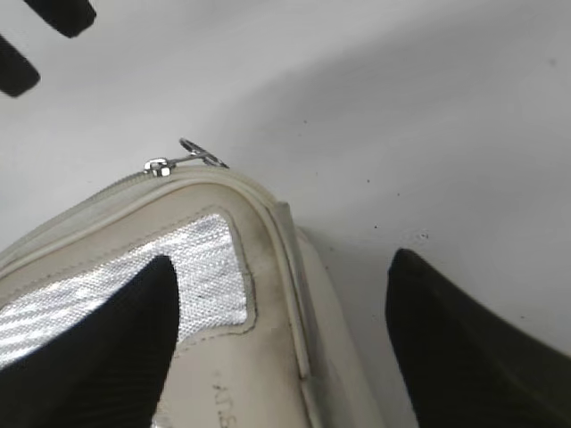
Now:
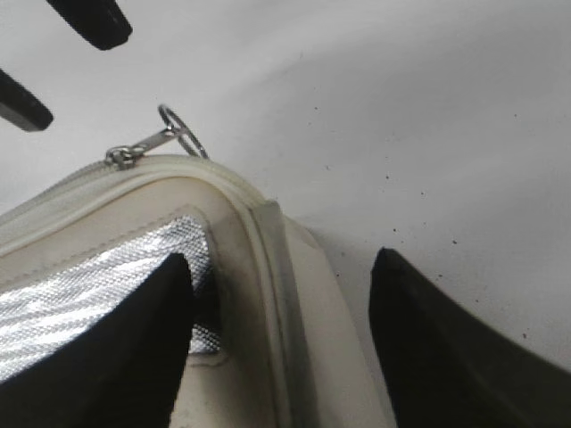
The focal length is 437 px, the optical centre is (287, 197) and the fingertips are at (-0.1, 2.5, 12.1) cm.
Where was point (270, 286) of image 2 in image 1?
[287, 267]
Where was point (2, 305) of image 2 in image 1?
[53, 293]
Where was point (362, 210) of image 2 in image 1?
[347, 210]
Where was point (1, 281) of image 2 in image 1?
[51, 273]
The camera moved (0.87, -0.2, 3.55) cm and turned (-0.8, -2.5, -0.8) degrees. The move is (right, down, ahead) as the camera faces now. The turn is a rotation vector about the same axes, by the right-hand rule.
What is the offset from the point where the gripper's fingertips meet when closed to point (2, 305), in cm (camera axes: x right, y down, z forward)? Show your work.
In image 1: (53, 293)
Lens distortion: small
With the camera's turn undone = (53, 293) rotated by (0.8, 2.5, 0.8) degrees = (76, 282)
Shift in x = 76 - 2 = 74 px
Pixels from centre = 76 - 287 = -211 px
Depth = (focal length · move right - pixels from centre · move ahead) / shift = (437 · 0.87 - (-211) · 3.55) / 74 = (380.19 - (-749.05)) / 74 = 1129.24 / 74 = 15.3 cm
Right of the camera = (x - centre x) · depth / focal length = (2 - 287) · 15.3 / 437 = -10.0 cm
Down from the camera = (y - centre y) · depth / focal length = (305 - 197) · 15.3 / 437 = 3.8 cm
From the fingertips = (right, down, depth) - fingertips = (-10.0, 3.8, 15.3) - (-0.1, 2.5, 12.1) = (-9.9, 1.3, 3.2) cm
If I closed now, would that point be between the fingertips? no
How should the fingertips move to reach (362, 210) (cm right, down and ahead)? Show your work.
In image 1: (347, 210)
Lens distortion: small
With the camera's turn undone = (347, 210) rotated by (0.8, 2.5, 0.8) degrees = (366, 205)
Shift in y = 205 - 210 = -5 px, too small to triangulate
Depth by eye ≈ 23.9 cm
Right of the camera = (x - centre x) · depth / focal length = (362 - 287) · 23.9 / 437 = 4.1 cm
Down from the camera = (y - centre y) · depth / focal length = (210 - 197) · 23.9 / 437 = 0.7 cm
From the fingertips = (right, down, depth) - fingertips = (4.1, 0.7, 23.9) - (-0.1, 2.5, 12.1) = (4.2, -1.8, 11.8) cm
If I closed now, would that point be between the fingertips? no
